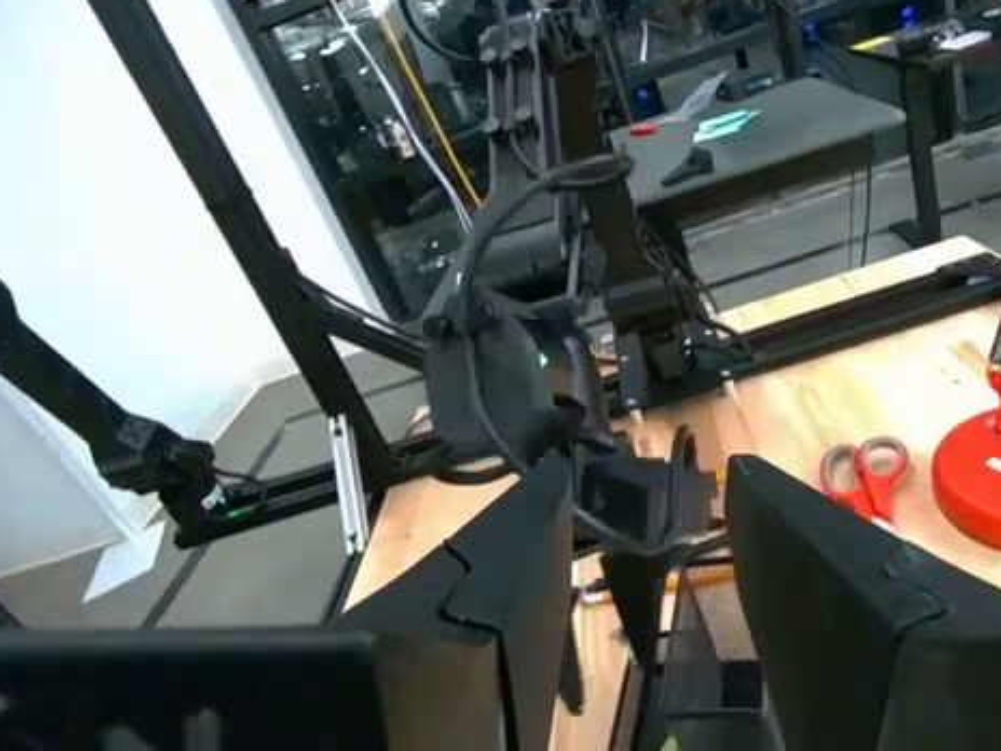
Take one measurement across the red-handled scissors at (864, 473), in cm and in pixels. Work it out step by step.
True size ≈ 6.5 cm
Edge pixels: (823, 460), (895, 483)
Apparent size = √((895 - 823)² + (483 - 460)²) = 76 px
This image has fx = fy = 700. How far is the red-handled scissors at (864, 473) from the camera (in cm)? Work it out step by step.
Depth = focal length × true size / apparent size = 700 × 6.5 / 76 = 59.9 cm
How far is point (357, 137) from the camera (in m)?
3.608
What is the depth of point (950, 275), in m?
0.785
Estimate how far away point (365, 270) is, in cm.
377.7
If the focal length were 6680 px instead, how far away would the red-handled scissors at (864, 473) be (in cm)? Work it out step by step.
Depth = focal length × true size / apparent size = 6680 × 6.5 / 76 = 571.3 cm
